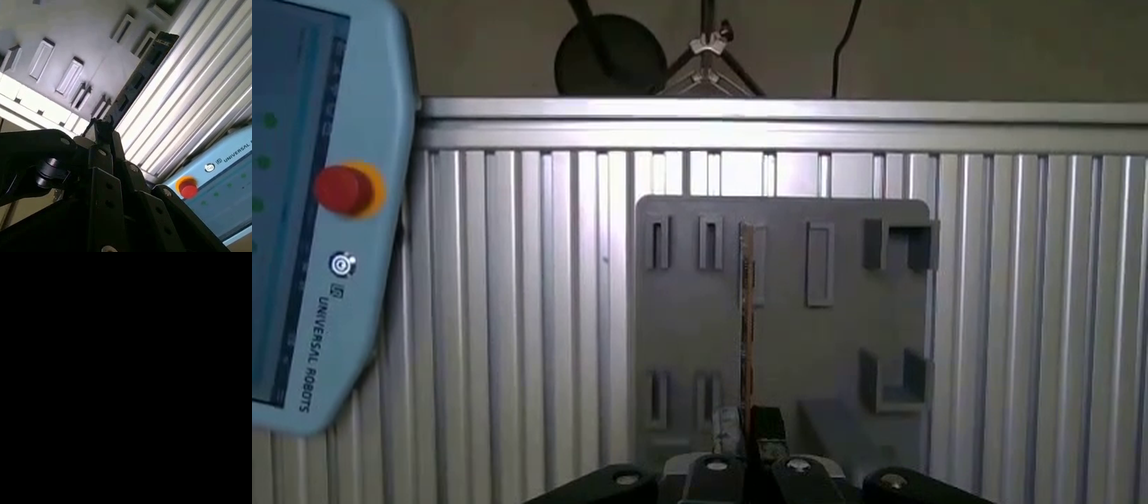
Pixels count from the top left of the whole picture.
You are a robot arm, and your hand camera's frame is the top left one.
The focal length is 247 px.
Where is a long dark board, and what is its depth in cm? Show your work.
Pixel: (142, 72)
Edges: (111, 116), (169, 33)
Span in the image = √((169 − 111)² + (116 − 33)²) = 101 px
Physical span ≈ 6.0 cm
Distance = focal length × physical span / span in the image = 247 × 6.0 / 101 = 14.7 cm
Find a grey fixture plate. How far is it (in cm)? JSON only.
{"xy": [58, 36], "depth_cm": 33.5}
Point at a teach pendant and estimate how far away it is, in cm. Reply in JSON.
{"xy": [238, 180], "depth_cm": 42.6}
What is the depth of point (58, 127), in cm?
41.1
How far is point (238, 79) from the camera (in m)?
0.372
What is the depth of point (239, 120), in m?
0.405
